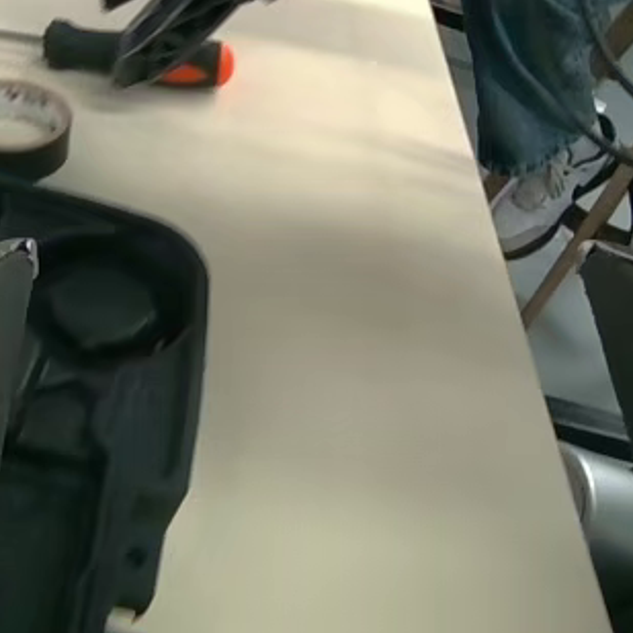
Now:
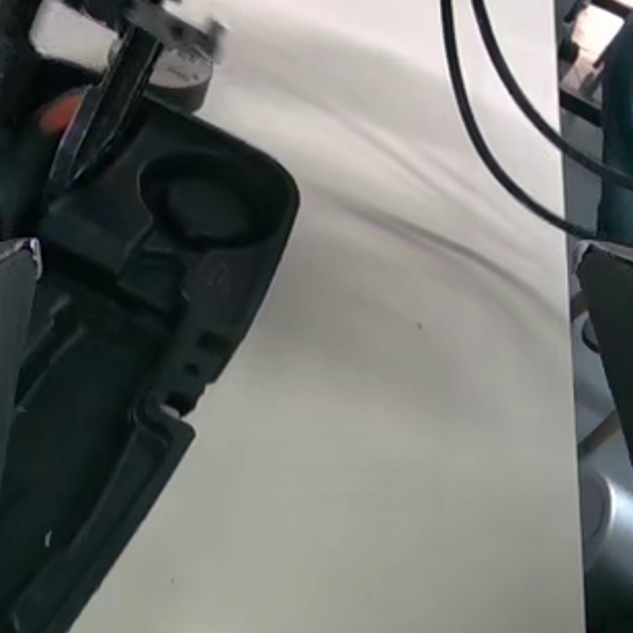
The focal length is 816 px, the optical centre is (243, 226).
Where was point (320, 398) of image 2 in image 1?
[286, 513]
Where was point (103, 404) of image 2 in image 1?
[34, 625]
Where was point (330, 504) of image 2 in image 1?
out of view
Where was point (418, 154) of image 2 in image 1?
[321, 160]
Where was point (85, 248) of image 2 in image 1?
out of view
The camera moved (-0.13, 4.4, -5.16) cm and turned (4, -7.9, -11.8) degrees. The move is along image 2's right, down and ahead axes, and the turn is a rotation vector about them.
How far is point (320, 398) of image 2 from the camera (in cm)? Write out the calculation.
In image 1: (286, 513)
Lens distortion: small
Corrected for the turn = (286, 513) rotated by (-4, 7.9, 11.8) degrees = (334, 597)
Parallax in y = 597 - 398 = 199 px
Pixels from centre = 597 - 226 = 371 px
Depth = (focal length * move down - pixels from centre * move ahead) / parallax = (816 * 4.4 - 371 * (-5.16)) / 199 = (3590.4 - (-1914.36)) / 199 = 5504.76 / 199 = 27.7 cm
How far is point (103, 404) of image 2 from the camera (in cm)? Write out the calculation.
In image 1: (34, 625)
Lens distortion: small
Corrected for the turn = (34, 625) rotated by (-4, 7.9, 11.8) degrees = (62, 643)
Parallax in y = 643 - 404 = 239 px
Pixels from centre = 643 - 226 = 417 px
Depth = (focal length * move down - pixels from centre * move ahead) / parallax = (816 * 4.4 - 417 * (-5.16)) / 239 = (3590.4 - (-2151.72)) / 239 = 5742.12 / 239 = 24.0 cm
